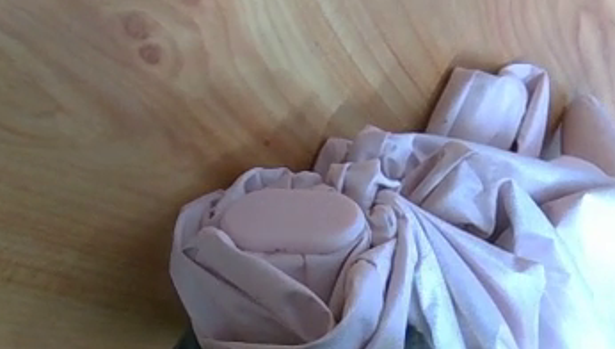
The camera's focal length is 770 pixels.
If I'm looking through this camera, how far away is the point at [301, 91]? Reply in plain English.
Roughly 5.8 inches.
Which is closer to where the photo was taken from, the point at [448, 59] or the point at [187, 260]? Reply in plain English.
The point at [187, 260], by the look of it.
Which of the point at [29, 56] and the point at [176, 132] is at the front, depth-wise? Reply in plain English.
The point at [29, 56] is in front.
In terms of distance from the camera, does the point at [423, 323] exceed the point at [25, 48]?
Yes.
